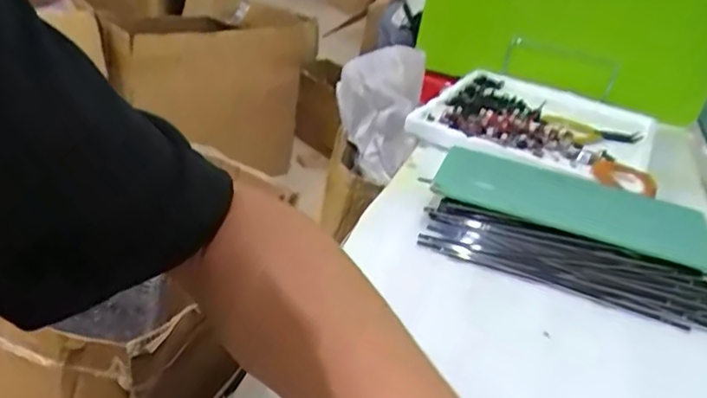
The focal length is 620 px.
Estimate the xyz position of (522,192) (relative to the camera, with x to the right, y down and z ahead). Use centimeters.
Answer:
(13.5, -0.5, 49.4)

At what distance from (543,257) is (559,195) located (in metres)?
0.053

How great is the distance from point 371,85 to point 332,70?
2.008 m

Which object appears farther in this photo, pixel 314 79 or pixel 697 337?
pixel 314 79

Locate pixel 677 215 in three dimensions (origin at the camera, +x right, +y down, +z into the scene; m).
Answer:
(0.263, 0.014, 0.502)

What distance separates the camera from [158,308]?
1106 millimetres

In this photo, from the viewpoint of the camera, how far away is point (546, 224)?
0.481m

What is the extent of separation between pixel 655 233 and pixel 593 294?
7.5cm

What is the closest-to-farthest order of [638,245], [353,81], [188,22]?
[638,245], [353,81], [188,22]

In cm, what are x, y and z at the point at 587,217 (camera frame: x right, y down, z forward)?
(18.0, 1.4, 47.7)

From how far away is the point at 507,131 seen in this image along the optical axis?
67.1 centimetres

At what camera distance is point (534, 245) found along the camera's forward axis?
0.477 meters

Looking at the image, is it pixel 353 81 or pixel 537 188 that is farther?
pixel 353 81

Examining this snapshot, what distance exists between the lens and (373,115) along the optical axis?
2.884 ft

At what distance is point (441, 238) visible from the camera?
1.609 feet

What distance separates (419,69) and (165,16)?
1.680 meters

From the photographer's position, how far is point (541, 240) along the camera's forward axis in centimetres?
47.7

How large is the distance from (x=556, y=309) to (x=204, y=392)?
39.9cm

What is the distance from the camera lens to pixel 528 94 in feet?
2.578

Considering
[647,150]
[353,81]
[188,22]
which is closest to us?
[647,150]

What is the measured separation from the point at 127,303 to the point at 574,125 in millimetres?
807

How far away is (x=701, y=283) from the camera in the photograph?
0.449m

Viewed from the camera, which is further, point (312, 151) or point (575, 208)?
point (312, 151)
